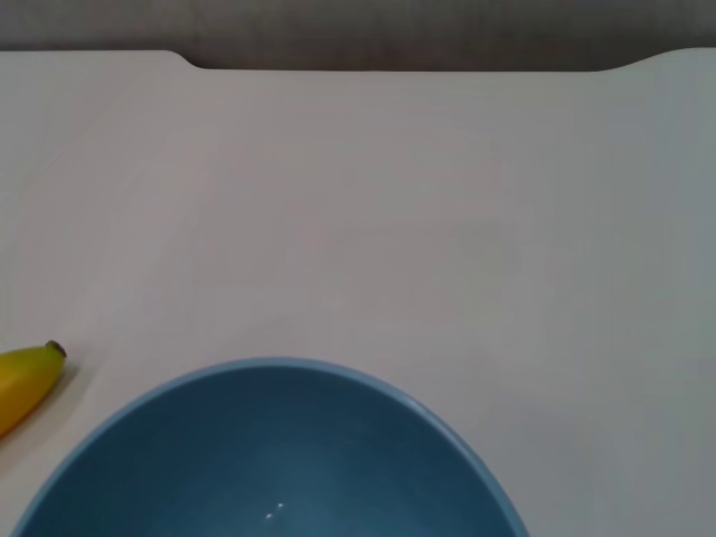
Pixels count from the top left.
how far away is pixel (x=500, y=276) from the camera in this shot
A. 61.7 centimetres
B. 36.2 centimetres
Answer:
B
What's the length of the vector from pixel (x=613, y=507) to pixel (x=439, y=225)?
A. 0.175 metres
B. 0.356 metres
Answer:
A
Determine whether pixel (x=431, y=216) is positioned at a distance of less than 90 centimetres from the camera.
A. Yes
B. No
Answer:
A
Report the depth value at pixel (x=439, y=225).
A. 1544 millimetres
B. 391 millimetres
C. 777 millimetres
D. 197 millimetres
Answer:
B
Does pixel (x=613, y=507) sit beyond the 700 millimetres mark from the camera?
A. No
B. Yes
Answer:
A
